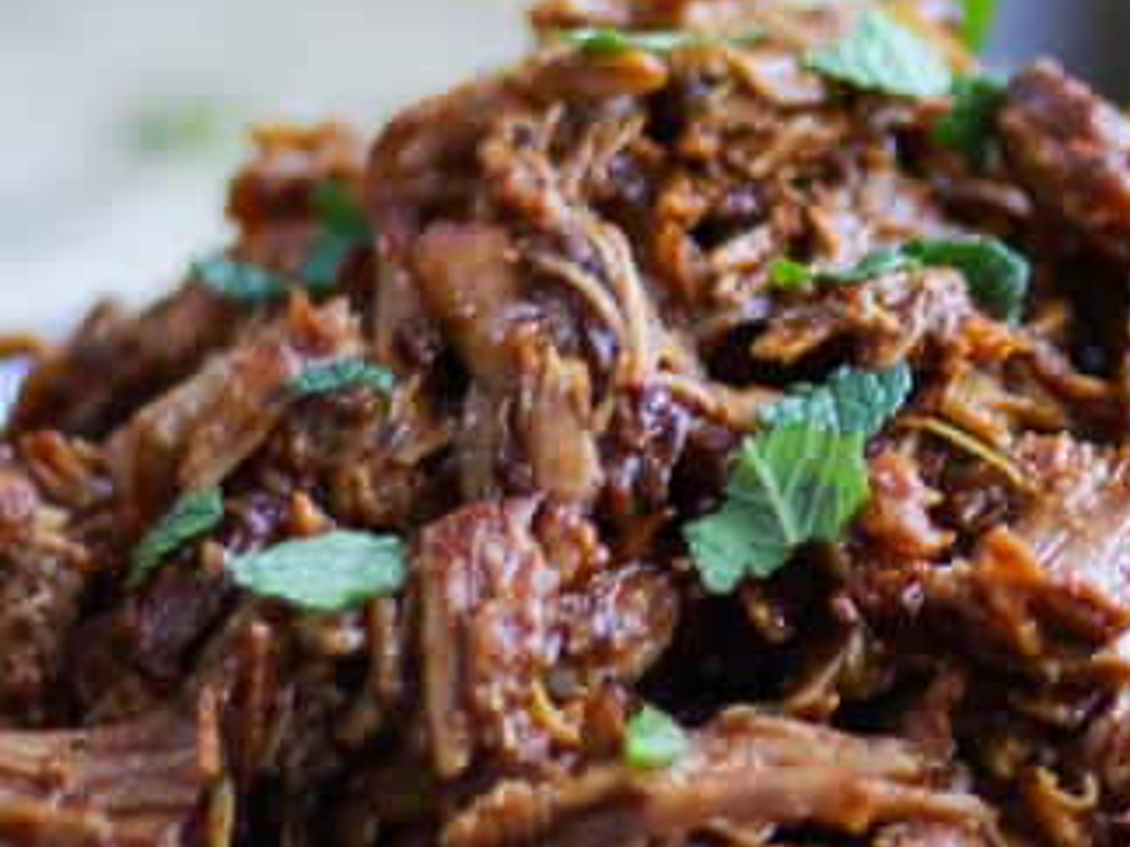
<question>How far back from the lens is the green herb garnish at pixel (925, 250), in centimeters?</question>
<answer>It's roughly 59.1 centimetres from the lens.</answer>
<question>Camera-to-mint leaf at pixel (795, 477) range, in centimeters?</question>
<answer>Roughly 56.5 centimetres.</answer>
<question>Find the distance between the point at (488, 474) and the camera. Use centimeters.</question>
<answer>Estimated at 57.0 centimetres.</answer>
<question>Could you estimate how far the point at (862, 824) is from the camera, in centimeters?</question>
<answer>I'd estimate 55.5 centimetres.</answer>
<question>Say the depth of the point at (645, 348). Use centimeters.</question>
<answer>57.5 centimetres from the camera.</answer>
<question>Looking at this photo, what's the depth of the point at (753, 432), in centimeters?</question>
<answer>Estimated at 57.2 centimetres.</answer>
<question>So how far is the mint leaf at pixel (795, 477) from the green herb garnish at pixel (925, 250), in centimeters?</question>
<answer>I get 3.2 centimetres.</answer>
